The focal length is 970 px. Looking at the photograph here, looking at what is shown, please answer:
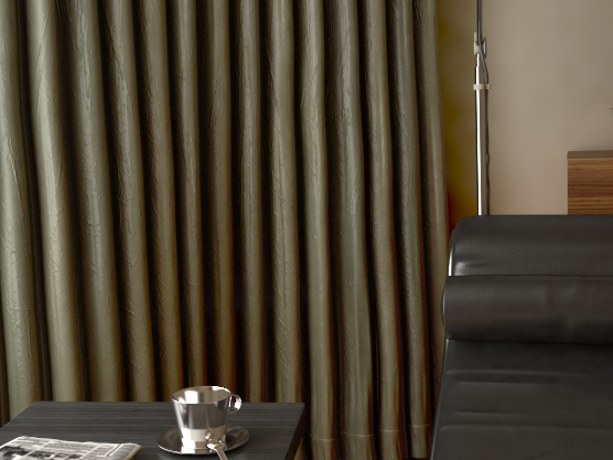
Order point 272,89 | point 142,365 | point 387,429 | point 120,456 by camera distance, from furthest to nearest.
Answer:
point 387,429
point 272,89
point 142,365
point 120,456

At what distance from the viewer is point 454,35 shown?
3046mm

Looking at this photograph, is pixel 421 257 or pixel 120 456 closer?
pixel 120 456

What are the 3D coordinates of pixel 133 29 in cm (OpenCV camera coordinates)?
(-44, -51, 246)

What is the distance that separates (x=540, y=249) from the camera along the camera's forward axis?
2.05 meters

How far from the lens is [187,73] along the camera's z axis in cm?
248

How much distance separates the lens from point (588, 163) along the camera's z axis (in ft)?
8.43

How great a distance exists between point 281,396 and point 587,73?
4.38 feet

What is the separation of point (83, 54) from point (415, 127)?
99 centimetres

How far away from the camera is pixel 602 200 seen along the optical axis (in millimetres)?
2570

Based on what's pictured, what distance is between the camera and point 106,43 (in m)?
2.38

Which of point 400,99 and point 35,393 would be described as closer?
point 35,393

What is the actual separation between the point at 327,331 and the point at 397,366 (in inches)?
9.5

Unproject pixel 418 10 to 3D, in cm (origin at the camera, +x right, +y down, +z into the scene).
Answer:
(33, -64, 284)

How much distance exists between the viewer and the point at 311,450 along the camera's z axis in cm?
285

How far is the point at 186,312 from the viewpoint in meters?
2.58

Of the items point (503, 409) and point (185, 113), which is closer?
point (503, 409)

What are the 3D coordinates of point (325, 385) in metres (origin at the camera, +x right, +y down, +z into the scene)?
(0.05, 0.44, 2.78)

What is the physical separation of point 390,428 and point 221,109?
1.04 metres

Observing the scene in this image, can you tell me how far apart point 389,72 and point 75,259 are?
106 cm

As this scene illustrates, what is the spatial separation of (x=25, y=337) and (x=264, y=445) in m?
0.94

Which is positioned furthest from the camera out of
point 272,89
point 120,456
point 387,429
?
point 387,429

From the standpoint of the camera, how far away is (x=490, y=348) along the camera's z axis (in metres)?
1.99
